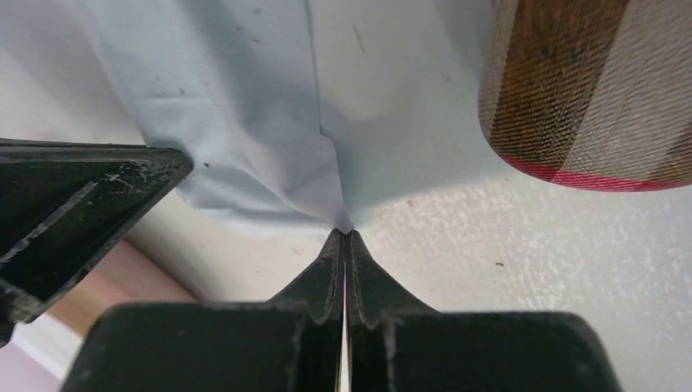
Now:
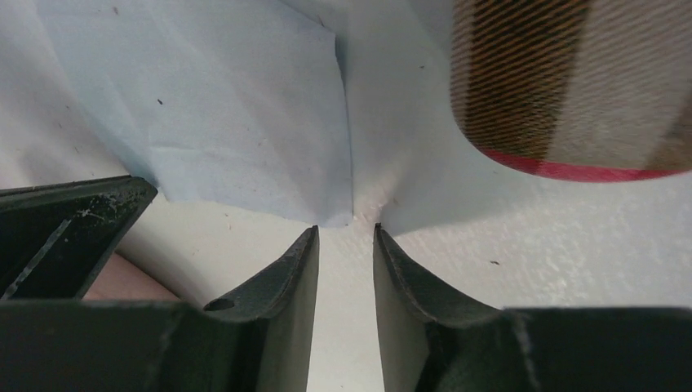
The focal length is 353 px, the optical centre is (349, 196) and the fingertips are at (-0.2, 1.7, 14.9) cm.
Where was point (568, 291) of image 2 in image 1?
[566, 294]
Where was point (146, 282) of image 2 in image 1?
[151, 269]
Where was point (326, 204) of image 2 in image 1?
[344, 202]
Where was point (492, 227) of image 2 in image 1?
[500, 230]
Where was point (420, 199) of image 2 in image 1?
[435, 201]
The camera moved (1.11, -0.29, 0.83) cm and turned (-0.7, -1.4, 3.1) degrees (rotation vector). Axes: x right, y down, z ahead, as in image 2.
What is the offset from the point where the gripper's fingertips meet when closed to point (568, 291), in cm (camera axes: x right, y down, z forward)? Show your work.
Match in image 1: (566, 294)
Lens distortion: small
With the camera's turn undone = (566, 294) rotated by (0.7, 1.4, -3.1) degrees = (582, 279)
Disparity in x = 582 - 568 = 14 px
Pixels from centre = 582 - 349 = 233 px
Depth = (focal length × move right - pixels from centre × move ahead) / disparity = (353 × 1.11 - 233 × 0.83) / 14 = (391.83 - 193.39) / 14 = 198.44 / 14 = 14.2 cm
Right of the camera = (x - centre x) × depth / focal length = (568 - 349) × 14.2 / 353 = 8.8 cm
Down from the camera = (y - centre y) × depth / focal length = (291 - 196) × 14.2 / 353 = 3.8 cm
Offset = (right, down, depth) - fingertips = (8.8, 3.8, 14.2) - (-0.2, 1.7, 14.9) = (9.0, 2.1, -0.7) cm
Between the fingers? no
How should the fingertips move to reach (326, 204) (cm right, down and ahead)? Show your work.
Match in image 1: (344, 202)
Lens distortion: small
With the camera's turn undone = (344, 202) rotated by (0.7, 1.4, -3.1) degrees = (353, 198)
Disparity in x = 353 - 326 = 27 px
Pixels from centre = 353 - 349 = 4 px
Depth = (focal length × move right - pixels from centre × move ahead) / disparity = (353 × 1.11 - 4 × 0.83) / 27 = (391.83 - 3.32) / 27 = 388.51 / 27 = 14.4 cm
Right of the camera = (x - centre x) × depth / focal length = (326 - 349) × 14.4 / 353 = -0.9 cm
Down from the camera = (y - centre y) × depth / focal length = (204 - 196) × 14.4 / 353 = 0.3 cm
Offset = (right, down, depth) - fingertips = (-0.9, 0.3, 14.4) - (-0.2, 1.7, 14.9) = (-0.7, -1.4, -0.5) cm
Between the fingers? maybe
